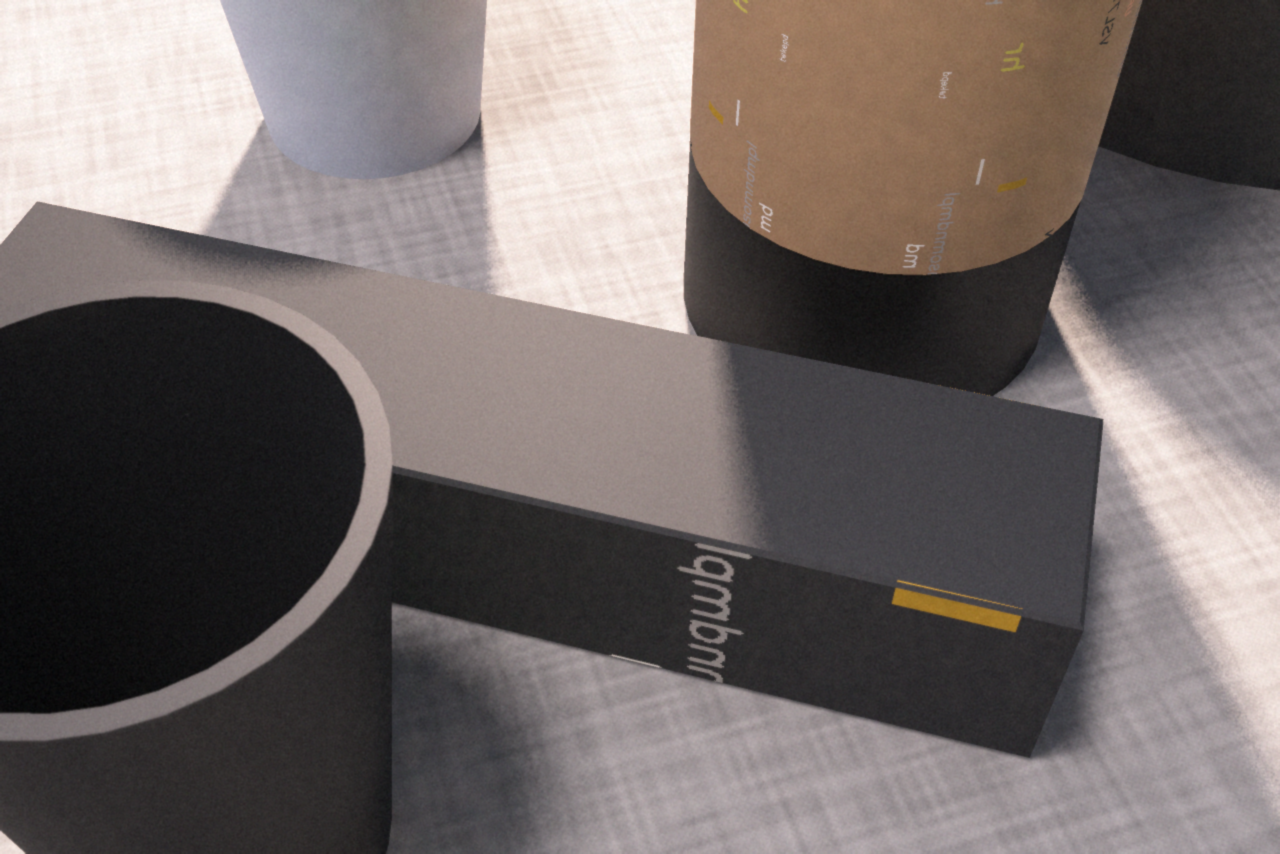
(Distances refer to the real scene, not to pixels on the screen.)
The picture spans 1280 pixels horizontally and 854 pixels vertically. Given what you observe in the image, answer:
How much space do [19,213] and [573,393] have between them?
15.9cm

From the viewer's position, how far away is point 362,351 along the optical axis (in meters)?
0.248

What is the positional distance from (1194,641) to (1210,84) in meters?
0.133

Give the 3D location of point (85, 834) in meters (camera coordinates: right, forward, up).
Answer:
(-0.063, 0.167, -0.046)

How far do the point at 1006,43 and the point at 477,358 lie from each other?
97 mm

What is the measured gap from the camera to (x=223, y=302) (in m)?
0.186

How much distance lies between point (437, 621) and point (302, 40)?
0.418 ft

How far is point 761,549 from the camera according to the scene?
22.2 cm

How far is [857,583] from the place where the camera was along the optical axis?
0.722 feet

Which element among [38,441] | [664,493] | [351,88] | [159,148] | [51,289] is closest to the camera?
[38,441]

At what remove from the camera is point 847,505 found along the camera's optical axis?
22.7cm

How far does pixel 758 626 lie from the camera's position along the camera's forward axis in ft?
0.771

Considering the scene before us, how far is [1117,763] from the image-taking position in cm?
24.2

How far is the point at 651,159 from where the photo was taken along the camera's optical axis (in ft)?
1.127

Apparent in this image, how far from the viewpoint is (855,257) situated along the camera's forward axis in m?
0.259

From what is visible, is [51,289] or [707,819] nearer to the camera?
[707,819]

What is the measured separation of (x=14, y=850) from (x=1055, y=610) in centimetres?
16.3

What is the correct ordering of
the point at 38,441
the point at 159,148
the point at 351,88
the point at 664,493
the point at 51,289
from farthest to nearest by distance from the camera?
the point at 159,148
the point at 351,88
the point at 51,289
the point at 664,493
the point at 38,441

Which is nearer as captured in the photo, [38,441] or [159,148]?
[38,441]

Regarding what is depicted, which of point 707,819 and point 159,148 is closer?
point 707,819

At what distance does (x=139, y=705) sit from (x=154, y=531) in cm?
6.9

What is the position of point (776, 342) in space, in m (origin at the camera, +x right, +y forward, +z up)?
(0.026, 0.282, 0.016)

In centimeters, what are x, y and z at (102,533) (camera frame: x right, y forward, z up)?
(-7.6, 20.9, -1.5)
